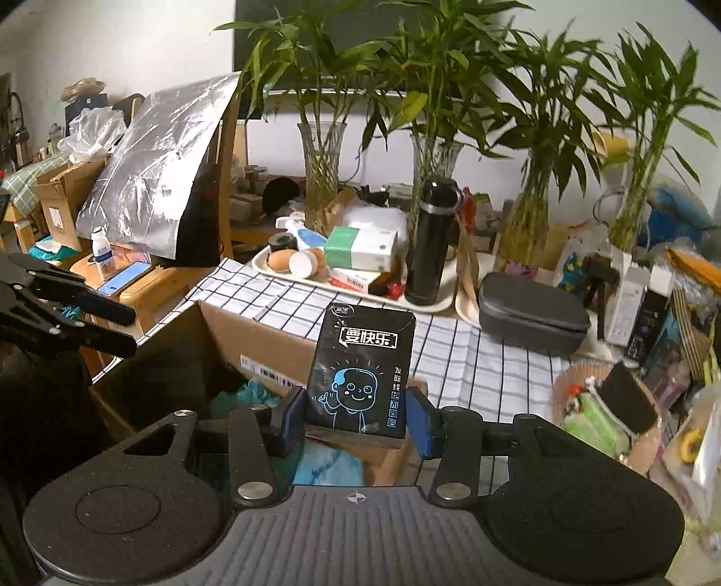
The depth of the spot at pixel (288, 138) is 1273 millimeters.
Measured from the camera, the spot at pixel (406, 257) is 689 millimeters away.
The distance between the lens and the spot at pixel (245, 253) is 1124 millimeters.
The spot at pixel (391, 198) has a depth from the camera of 1065 millimeters.
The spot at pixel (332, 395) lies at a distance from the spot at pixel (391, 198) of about 1017 millimeters.
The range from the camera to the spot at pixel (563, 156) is 553 millimeters.
